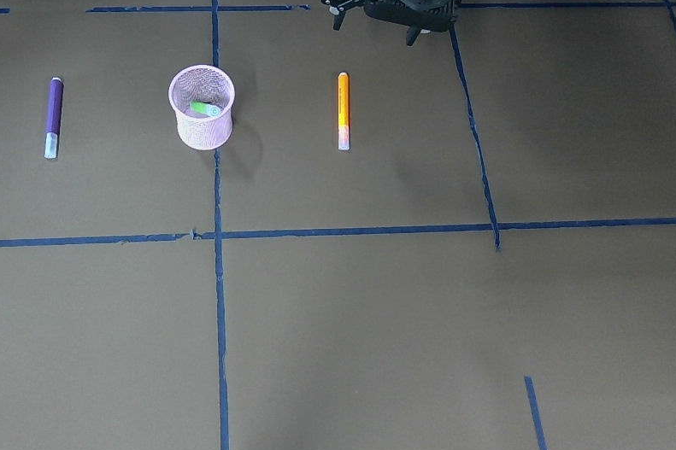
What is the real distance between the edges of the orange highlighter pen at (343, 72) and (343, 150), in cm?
13.3
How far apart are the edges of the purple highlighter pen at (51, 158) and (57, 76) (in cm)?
13.5
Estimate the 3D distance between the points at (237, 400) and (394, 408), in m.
0.201
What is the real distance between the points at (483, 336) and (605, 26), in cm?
59.8
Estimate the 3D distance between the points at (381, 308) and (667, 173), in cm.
50.2
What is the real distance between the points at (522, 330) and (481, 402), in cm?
11.7
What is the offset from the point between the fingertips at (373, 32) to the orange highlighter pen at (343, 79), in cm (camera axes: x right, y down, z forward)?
-0.5, 2.7, 21.9
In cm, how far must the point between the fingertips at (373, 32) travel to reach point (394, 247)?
30.9
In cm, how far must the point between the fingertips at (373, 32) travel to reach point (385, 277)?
33.5
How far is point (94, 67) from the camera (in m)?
0.937
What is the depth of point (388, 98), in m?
0.937
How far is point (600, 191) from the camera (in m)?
0.887
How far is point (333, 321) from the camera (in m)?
0.789
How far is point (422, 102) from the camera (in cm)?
94.0
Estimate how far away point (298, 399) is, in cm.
75.1
